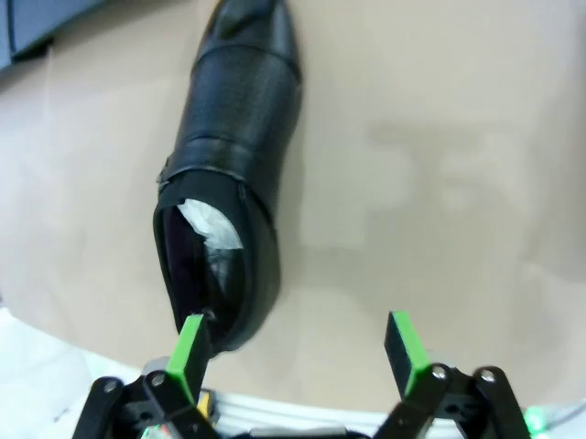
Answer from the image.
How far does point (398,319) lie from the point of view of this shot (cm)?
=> 12.3
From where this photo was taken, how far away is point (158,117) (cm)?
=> 27.2
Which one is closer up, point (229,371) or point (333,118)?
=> point (333,118)
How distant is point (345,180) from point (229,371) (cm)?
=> 22.2
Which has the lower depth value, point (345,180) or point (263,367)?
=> point (345,180)
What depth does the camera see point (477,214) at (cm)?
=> 22.5
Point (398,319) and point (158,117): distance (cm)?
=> 25.9
